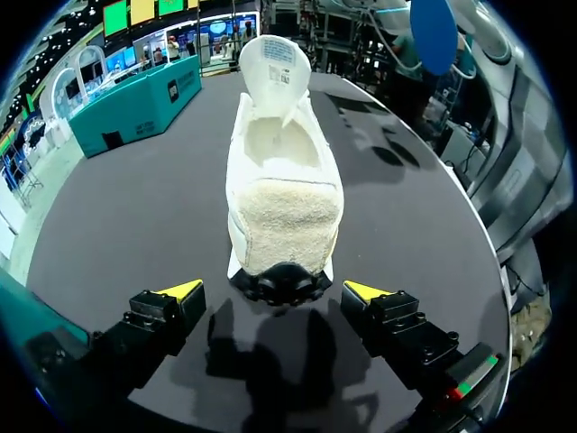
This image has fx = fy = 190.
The z-distance from the camera to point (210, 108) is 396 mm.
Point (224, 325) lies at roughly 138 mm from the camera.
A straight line from point (432, 216) to point (293, 355) would be 255 mm long.
The distance from the camera to point (185, 279) comes out to 159 mm.
Of point (156, 174) and point (293, 355), the more remote from the camera is point (156, 174).
Along the camera's viewing axis, point (334, 327) is 139 mm out.
The z-distance from the camera to point (432, 216) is 216 mm.
